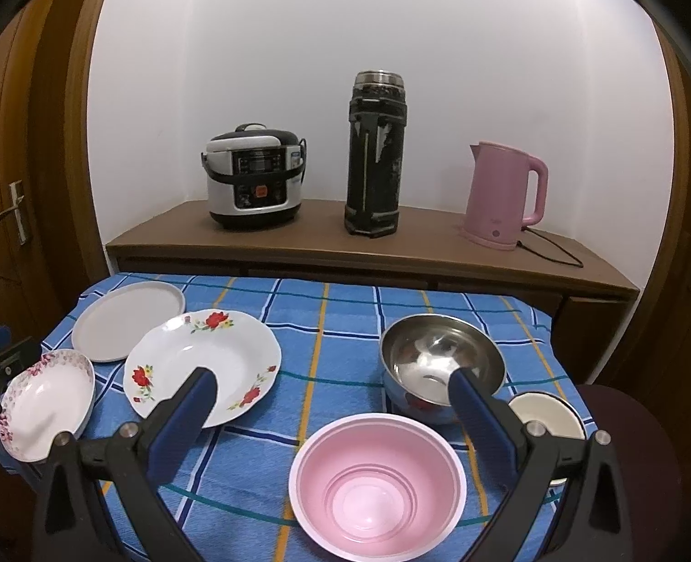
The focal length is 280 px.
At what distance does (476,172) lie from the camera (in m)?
0.55

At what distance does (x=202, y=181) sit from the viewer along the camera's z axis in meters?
0.79

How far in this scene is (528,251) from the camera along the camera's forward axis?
574 mm

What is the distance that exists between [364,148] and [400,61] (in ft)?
1.50

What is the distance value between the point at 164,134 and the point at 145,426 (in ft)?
2.88

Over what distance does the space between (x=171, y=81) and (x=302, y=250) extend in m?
0.72

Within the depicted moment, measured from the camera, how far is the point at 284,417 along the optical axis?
0.762ft

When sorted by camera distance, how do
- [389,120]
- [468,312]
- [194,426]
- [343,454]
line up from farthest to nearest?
[389,120]
[468,312]
[343,454]
[194,426]

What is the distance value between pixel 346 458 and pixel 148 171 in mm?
808

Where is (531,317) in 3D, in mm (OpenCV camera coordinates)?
(343, 64, 424)

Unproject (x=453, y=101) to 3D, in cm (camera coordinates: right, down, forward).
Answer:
(33.1, -53.7, 66.1)

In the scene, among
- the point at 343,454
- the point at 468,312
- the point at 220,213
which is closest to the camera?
the point at 343,454

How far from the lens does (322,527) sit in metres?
0.13

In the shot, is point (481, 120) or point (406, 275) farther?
point (481, 120)

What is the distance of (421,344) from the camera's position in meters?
0.28

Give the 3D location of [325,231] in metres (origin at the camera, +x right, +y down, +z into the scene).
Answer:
(-0.040, -0.101, 0.561)

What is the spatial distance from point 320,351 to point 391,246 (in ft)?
0.87

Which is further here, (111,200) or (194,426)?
(111,200)

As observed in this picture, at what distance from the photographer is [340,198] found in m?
0.82

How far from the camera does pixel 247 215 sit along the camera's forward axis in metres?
0.51

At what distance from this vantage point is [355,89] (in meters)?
0.44

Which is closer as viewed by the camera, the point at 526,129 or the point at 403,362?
the point at 403,362

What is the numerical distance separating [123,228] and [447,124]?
93.8 cm
